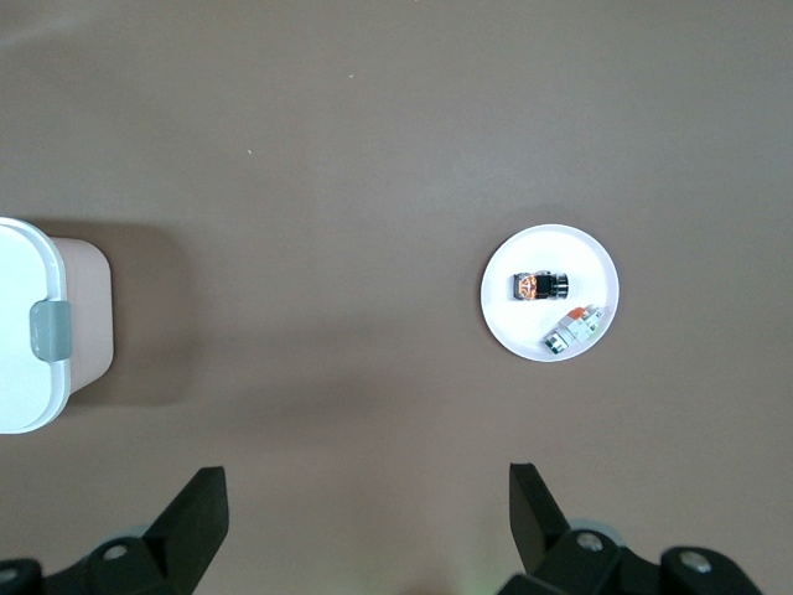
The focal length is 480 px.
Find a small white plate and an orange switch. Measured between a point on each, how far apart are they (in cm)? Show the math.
Small white plate: at (566, 252), depth: about 64.7 cm
Orange switch: at (540, 286), depth: about 63.4 cm
Difference across the image: about 6.2 cm
Depth difference = 64.7 - 63.4 = 1.3 cm
Straight-line distance = sqrt(difference across the image^2 + depth difference^2) = sqrt(6.2^2 + 1.3^2) = 6.3 cm
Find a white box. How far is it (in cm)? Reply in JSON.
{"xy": [22, 326], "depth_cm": 50.8}
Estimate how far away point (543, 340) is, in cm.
66.0
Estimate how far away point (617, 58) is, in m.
0.622
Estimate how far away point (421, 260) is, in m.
0.654
